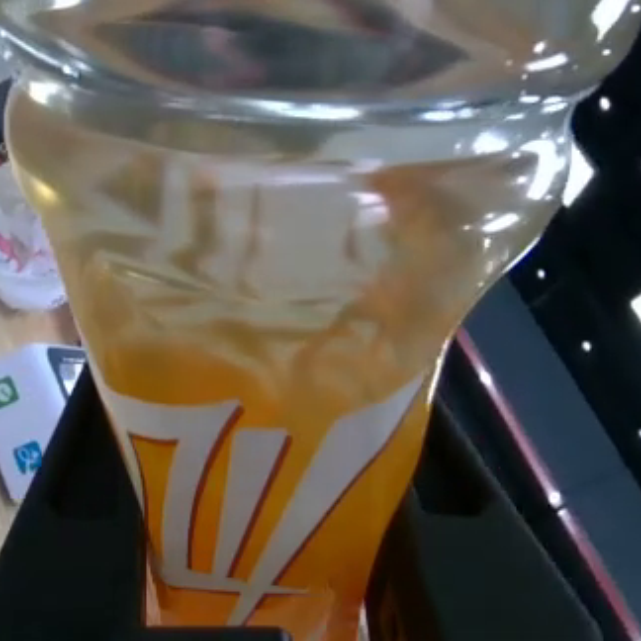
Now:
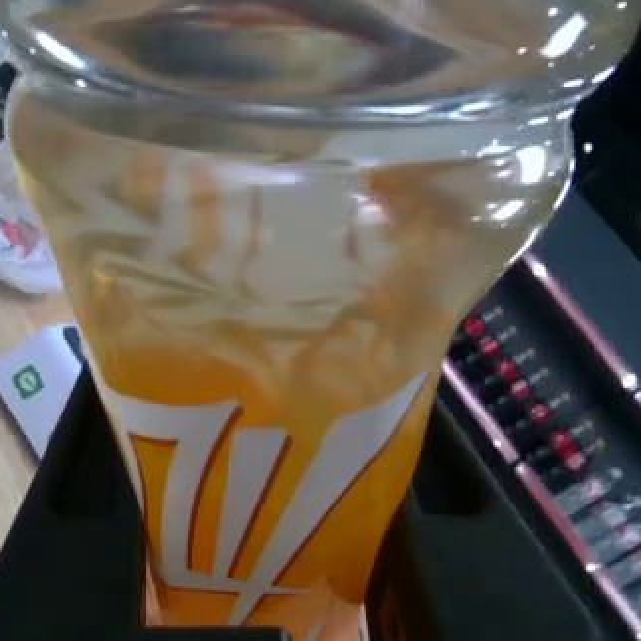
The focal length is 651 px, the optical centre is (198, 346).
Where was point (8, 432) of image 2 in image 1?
out of view
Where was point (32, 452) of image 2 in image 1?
out of view
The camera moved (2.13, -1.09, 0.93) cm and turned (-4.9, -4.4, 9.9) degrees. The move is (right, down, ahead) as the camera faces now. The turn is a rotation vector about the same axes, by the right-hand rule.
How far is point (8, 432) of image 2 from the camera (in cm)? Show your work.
Match in image 1: out of view, so can't triangulate
Depth ≈ 41.2 cm
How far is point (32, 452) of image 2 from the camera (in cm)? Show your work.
Match in image 1: out of view, so can't triangulate
Depth ≈ 42.0 cm
